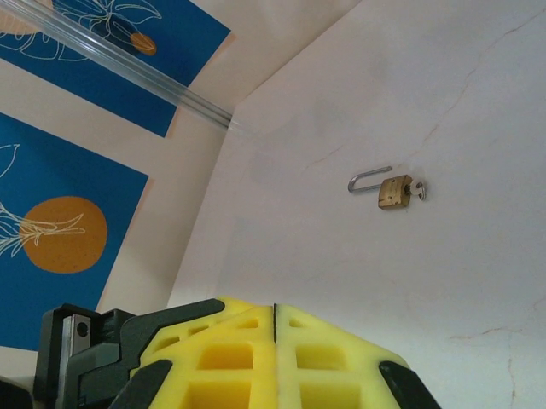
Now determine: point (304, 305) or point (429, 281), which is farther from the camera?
In terms of distance to the camera, between point (304, 305) and point (429, 281) the larger belongs to point (304, 305).

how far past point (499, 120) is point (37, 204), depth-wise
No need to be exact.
Along the optical axis, point (37, 204) is offset behind point (499, 120) by 42 cm.

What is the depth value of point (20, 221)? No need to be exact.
The estimated depth of point (20, 221) from the camera is 66 cm.

